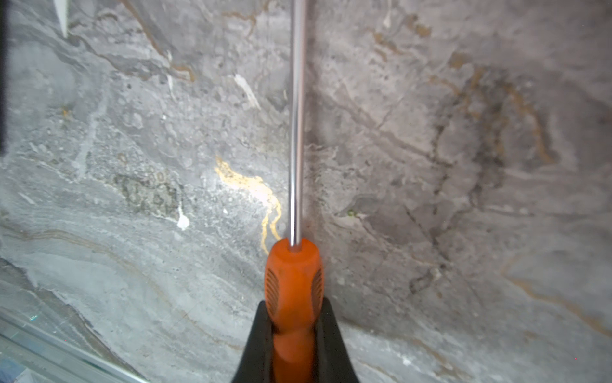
**Question:** The surface at column 351, row 41 is how far from the camera in cm? Return JSON.
**Answer:** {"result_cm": 6.6}

**Question:** How distant is the surface at column 351, row 41 from the surface at column 325, row 217 in cm? Return JSON.
**Answer:** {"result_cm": 5.6}

**Question:** Looking at this photo, what's the depth of the surface at column 325, row 217 in cm? Return JSON.
**Answer:** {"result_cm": 8.6}

**Question:** Quick one: depth of the surface at column 150, row 38 in cm? Return JSON.
**Answer:** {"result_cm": 7.6}

**Question:** What depth would a depth sensor at the camera report for the surface at column 300, row 362 in cm? Return JSON.
**Answer:** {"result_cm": 7.0}

**Question:** I'd like the distance from the camera to the surface at column 502, row 189. Report lengths in cm. Return JSON.
**Answer:** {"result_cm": 7.2}

**Question:** I'd like the distance from the camera to the surface at column 269, row 338. Report lengths in cm. Return JSON.
**Answer:** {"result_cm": 6.9}

**Question:** I'm wondering how far the surface at column 502, row 189 is from the surface at column 269, row 338. Report lengths in cm. Return JSON.
**Answer:** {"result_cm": 8.5}

